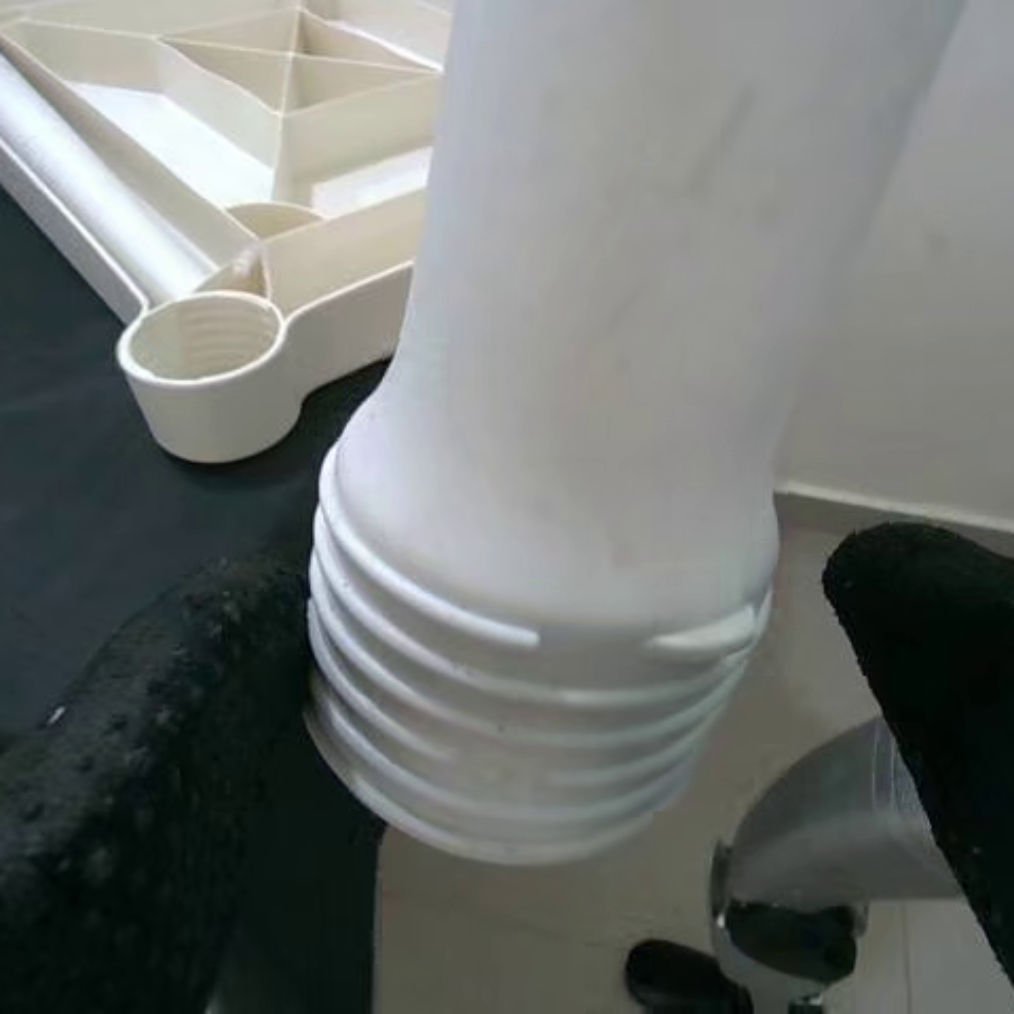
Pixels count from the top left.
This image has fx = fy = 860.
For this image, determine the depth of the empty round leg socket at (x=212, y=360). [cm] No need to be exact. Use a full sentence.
The distance from the camera to the empty round leg socket at (x=212, y=360) is 30cm.

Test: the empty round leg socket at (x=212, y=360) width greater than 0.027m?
Yes

